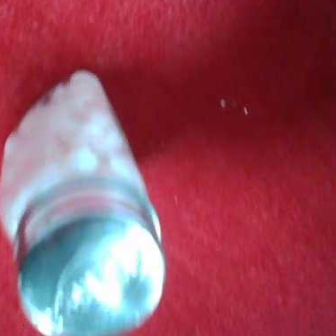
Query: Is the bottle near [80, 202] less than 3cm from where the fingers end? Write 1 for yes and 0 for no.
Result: 1
